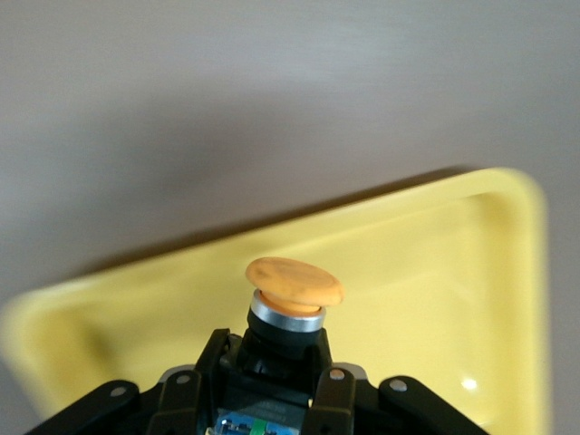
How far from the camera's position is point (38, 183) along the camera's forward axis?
0.208 meters

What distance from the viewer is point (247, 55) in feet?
0.649

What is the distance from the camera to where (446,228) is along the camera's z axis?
0.241 m

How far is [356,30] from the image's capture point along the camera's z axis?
0.652ft

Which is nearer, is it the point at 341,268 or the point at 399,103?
the point at 399,103

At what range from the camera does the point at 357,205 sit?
205 mm

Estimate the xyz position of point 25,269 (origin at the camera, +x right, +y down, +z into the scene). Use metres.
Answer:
(-0.171, 0.032, 0.222)

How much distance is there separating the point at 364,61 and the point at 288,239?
0.114 meters

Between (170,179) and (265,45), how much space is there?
0.315 ft

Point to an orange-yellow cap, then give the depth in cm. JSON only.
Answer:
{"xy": [294, 284], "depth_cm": 12.9}

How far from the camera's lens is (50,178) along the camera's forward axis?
208mm

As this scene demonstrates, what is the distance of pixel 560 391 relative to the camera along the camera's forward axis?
296 millimetres

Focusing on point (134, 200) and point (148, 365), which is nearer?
point (134, 200)

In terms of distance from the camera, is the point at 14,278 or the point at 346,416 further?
the point at 14,278

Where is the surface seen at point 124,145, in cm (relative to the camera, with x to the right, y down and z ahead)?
(-9.9, -4.3, 20.6)

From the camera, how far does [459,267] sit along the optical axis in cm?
25.2

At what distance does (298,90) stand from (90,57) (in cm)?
11.7

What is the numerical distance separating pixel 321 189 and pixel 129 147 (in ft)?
0.389
